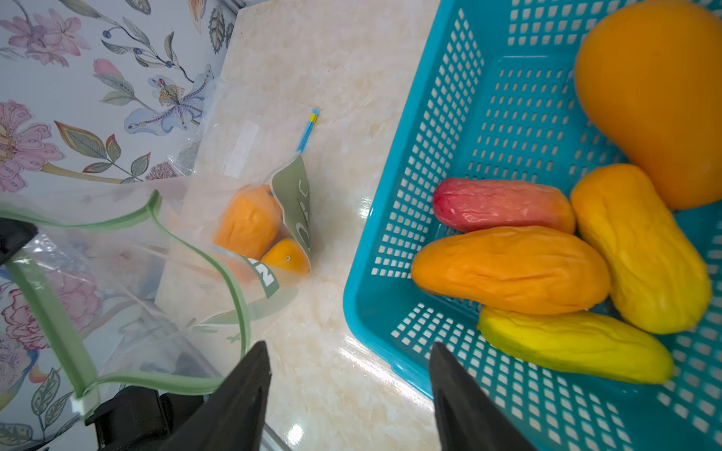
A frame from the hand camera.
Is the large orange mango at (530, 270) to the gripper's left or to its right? right
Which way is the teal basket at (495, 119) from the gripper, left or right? right
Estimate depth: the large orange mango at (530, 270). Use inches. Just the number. 7.6
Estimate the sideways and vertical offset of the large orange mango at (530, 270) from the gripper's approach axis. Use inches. right 5.3, then down 1.3
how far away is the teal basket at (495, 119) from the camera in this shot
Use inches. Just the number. 11.0
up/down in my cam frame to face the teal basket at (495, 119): up
